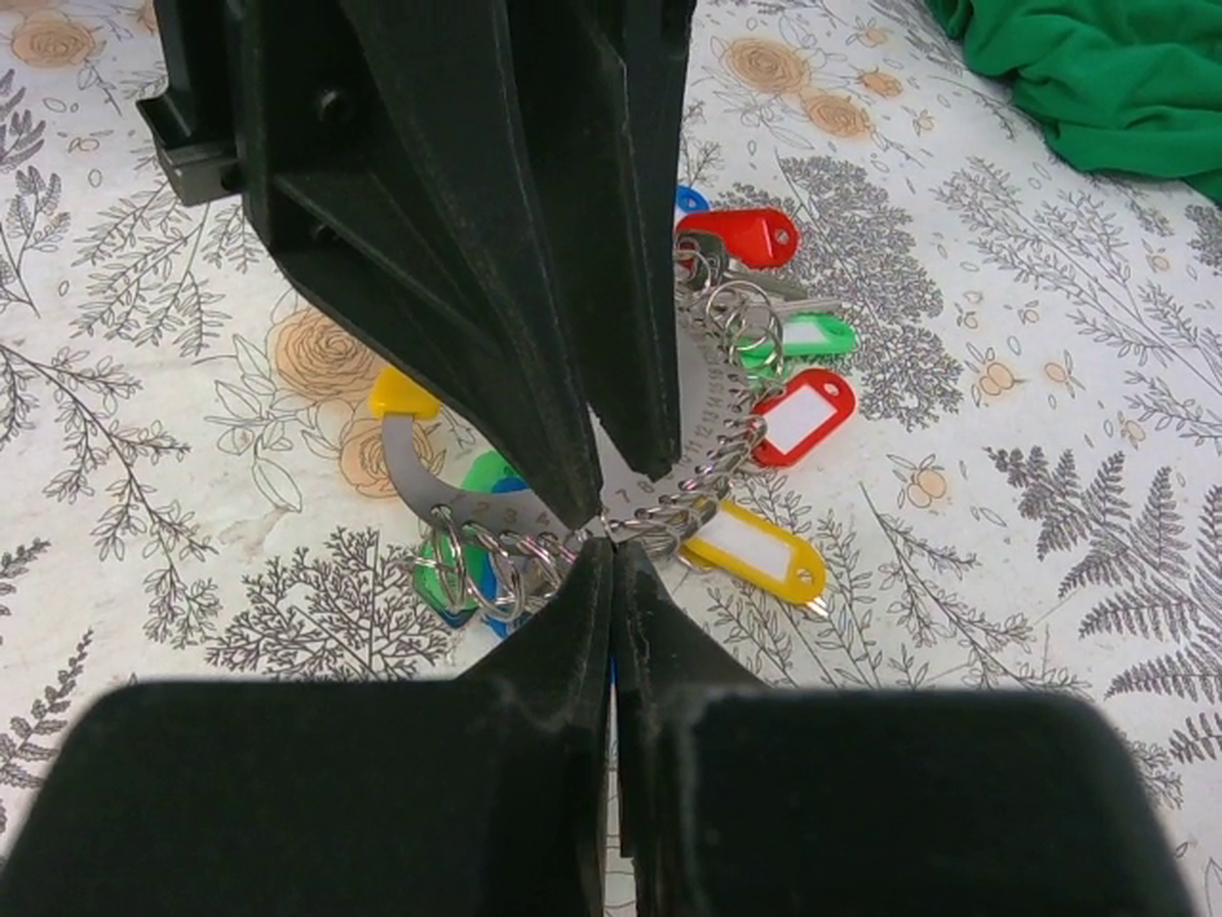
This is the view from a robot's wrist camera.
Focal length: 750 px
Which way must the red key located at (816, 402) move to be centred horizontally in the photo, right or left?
Left.
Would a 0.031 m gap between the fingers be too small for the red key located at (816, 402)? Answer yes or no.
No.
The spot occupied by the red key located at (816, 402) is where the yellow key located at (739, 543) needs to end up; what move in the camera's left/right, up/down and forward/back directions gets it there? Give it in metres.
Right: 0.031 m, up: 0.043 m, forward: 0.036 m.
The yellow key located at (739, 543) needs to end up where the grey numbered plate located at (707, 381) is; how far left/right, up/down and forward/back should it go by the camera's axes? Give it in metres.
Left: 0.008 m, up: 0.047 m, forward: 0.011 m.
